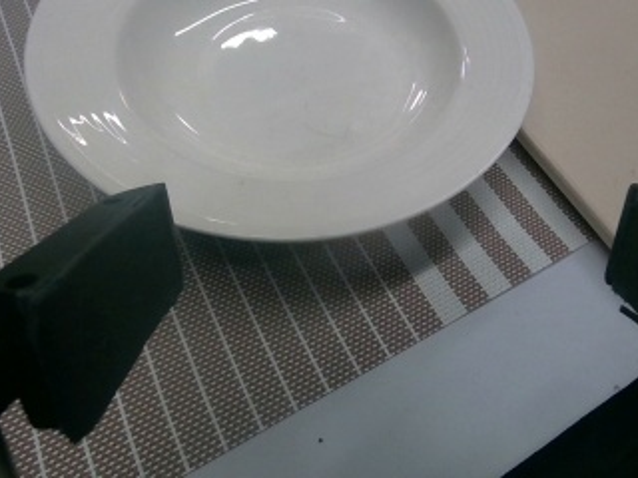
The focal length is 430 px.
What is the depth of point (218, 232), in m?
0.138
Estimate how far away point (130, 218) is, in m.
0.071
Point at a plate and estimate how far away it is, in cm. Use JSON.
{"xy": [316, 114], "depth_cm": 20.3}
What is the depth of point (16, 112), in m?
0.191
